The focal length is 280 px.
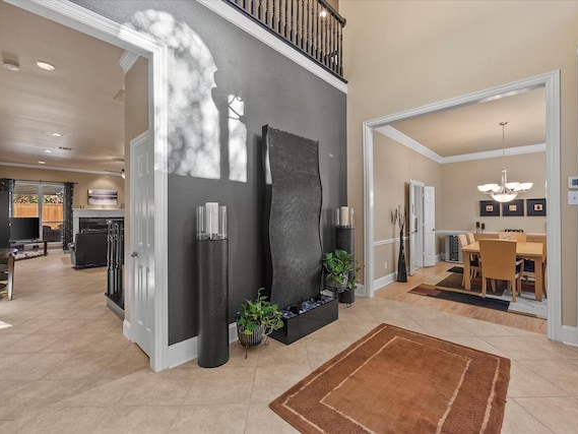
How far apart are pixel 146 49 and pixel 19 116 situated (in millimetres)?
4979

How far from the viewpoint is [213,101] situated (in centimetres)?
256

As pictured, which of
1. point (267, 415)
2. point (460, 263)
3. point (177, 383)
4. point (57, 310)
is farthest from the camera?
point (460, 263)

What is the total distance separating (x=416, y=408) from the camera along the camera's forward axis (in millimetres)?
1739

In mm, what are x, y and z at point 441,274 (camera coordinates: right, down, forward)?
(3166, 1201, 5750)

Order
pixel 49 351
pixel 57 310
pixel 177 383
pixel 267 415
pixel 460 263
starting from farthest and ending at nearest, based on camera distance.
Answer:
1. pixel 460 263
2. pixel 57 310
3. pixel 49 351
4. pixel 177 383
5. pixel 267 415

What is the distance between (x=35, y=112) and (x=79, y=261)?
340 cm

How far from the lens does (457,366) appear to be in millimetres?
2215

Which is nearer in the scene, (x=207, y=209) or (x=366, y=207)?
(x=207, y=209)

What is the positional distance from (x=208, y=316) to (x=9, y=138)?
7803mm

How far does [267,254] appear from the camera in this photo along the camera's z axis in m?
2.85

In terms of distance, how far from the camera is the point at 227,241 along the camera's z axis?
2.30 meters

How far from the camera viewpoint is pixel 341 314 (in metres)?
3.41

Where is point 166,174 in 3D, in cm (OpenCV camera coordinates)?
(-97, -34, 219)

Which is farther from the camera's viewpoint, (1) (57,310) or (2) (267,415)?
(1) (57,310)

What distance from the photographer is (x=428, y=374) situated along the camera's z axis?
2.10 m

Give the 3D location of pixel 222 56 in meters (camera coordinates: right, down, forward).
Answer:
(-0.63, -1.53, 2.65)

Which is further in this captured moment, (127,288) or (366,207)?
(366,207)

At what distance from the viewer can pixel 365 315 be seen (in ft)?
11.1

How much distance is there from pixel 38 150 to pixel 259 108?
26.8 feet

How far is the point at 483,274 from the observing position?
4.15 meters

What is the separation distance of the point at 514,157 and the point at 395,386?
7521 mm

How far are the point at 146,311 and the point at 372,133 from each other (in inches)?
145
